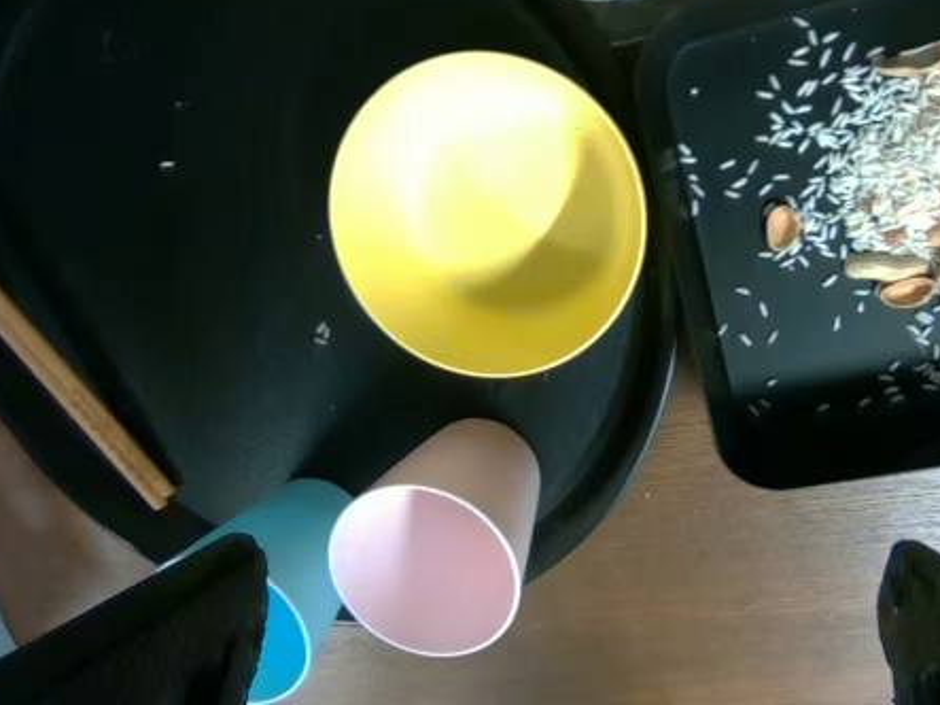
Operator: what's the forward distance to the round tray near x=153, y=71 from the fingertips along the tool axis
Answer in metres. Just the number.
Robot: 0.253
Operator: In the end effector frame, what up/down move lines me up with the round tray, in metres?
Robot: 0.046 up
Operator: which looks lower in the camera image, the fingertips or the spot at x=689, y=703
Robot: The spot at x=689, y=703
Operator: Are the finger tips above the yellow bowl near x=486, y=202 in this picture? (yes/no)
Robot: No
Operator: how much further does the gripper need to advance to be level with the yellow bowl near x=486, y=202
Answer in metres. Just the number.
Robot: 0.218
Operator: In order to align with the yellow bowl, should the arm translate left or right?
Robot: left
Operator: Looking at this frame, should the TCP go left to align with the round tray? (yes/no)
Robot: Yes
